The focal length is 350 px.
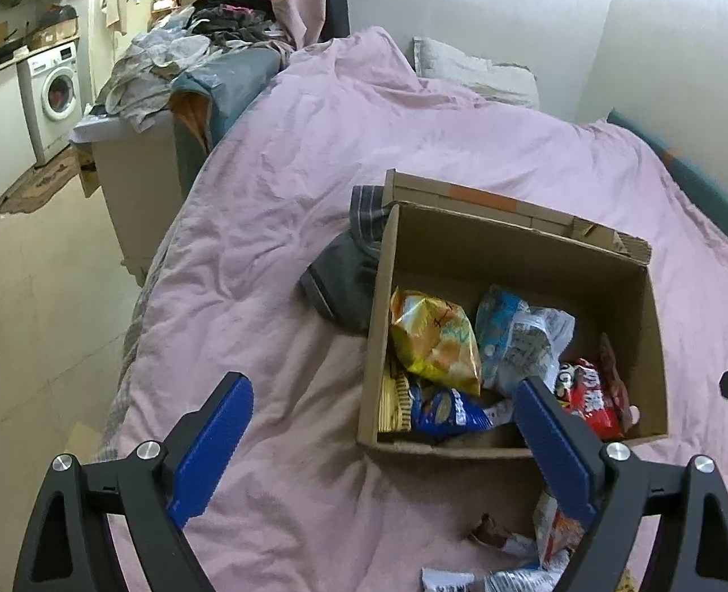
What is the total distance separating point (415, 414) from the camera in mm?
247

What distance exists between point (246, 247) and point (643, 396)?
47.2cm

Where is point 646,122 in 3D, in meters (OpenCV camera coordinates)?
(1.238, -0.756, 1.008)

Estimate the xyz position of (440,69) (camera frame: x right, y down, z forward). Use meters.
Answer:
(0.309, -0.945, 1.212)

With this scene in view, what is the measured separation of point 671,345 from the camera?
38.2 centimetres

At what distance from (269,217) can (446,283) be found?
238 mm

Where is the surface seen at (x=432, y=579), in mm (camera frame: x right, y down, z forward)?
(47, 213, 192)

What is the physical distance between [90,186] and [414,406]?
97.9 centimetres

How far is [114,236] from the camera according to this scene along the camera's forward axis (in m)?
1.088

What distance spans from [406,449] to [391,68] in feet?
3.228

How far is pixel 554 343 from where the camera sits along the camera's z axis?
11.54 inches

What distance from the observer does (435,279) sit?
35.7cm

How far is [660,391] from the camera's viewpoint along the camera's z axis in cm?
23.3

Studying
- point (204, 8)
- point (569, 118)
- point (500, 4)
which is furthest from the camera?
point (569, 118)

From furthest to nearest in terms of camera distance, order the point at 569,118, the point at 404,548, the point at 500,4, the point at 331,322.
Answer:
the point at 569,118
the point at 500,4
the point at 331,322
the point at 404,548

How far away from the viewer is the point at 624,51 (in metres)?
1.007

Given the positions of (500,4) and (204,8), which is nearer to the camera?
(204,8)

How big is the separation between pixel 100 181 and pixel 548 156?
1.187m

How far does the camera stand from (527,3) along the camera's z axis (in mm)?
1078

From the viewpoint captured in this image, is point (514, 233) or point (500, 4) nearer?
point (514, 233)

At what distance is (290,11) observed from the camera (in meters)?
0.688

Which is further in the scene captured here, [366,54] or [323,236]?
[366,54]

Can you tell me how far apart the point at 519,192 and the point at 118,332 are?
1104 millimetres
